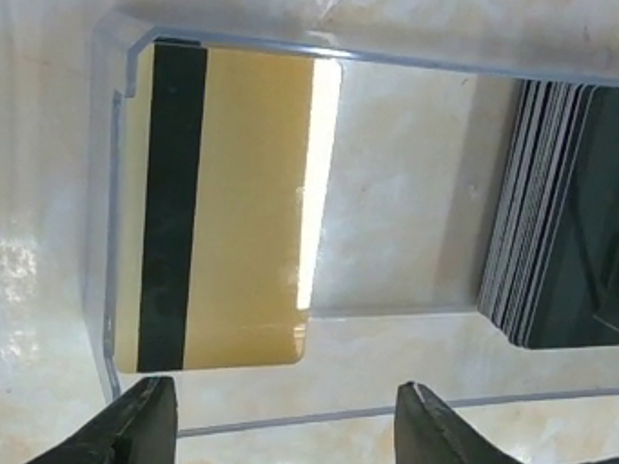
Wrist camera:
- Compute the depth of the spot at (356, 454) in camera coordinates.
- 29.0 cm.
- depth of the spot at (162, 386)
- 13.5 cm.
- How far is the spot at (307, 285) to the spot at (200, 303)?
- 3.1 cm.
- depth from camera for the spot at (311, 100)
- 20.2 cm.
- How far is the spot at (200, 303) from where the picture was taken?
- 20.8 cm.
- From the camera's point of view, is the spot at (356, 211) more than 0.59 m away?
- No.
